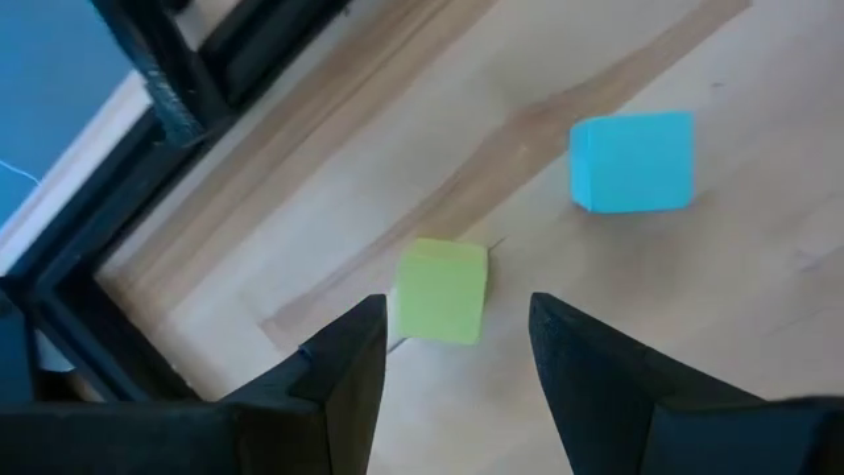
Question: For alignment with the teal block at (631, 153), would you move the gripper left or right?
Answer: Right.

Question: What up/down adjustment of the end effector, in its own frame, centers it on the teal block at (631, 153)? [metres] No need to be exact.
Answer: You'd move 0.04 metres up.

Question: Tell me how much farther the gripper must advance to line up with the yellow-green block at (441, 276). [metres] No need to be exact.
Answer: 0.03 metres.

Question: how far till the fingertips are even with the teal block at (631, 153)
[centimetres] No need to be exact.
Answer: Estimated 3 centimetres.

